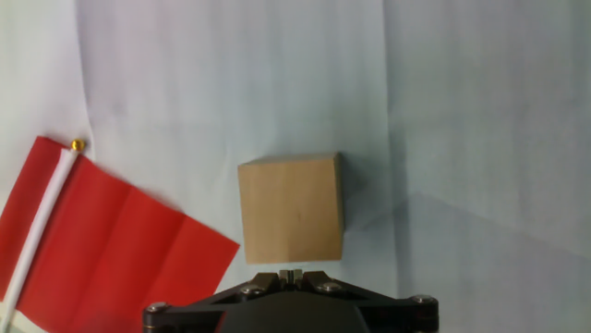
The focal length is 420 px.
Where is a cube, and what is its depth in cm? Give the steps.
Pixel: (290, 184)
Edge pixels: (287, 157), (295, 261)
Size in pixels = sqrt((295 - 287)**2 + (261 - 157)**2) = 104 px
Physical size ~ 6.3 cm
Distance from the camera = focal length * physical size / size in pixels = 420 * 6.3 / 104 = 25.4 cm
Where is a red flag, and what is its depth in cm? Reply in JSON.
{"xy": [127, 255], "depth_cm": 31.9}
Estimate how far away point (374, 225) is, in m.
0.300
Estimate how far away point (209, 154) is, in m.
0.307
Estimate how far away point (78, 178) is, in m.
0.316
